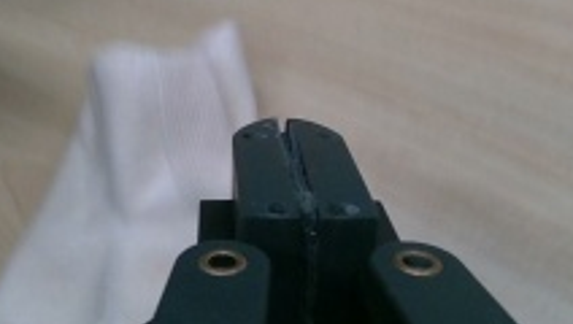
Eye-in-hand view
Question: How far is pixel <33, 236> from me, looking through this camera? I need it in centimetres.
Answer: It's about 15.9 centimetres away.

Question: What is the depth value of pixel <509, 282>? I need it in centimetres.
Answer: Estimated at 13.9 centimetres.

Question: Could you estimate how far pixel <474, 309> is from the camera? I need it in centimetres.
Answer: About 6.6 centimetres from the camera.

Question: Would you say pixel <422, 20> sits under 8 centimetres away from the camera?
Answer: No

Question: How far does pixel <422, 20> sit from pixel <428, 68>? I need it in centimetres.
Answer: About 2.0 centimetres.

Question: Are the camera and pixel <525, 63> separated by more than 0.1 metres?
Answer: Yes

